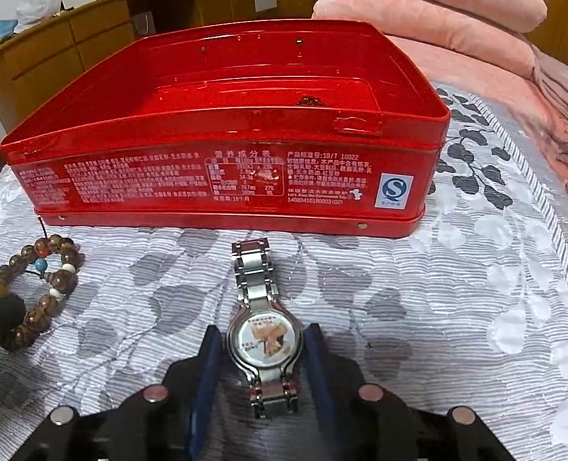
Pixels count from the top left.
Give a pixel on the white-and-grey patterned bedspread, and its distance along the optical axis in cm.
column 468, row 307, 12.6 centimeters
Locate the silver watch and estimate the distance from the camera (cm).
column 265, row 341, 11.5 centimeters
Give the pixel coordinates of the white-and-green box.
This image doesn't seem to have a white-and-green box in it.
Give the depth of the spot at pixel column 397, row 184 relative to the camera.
Approximately 13.2 centimeters.
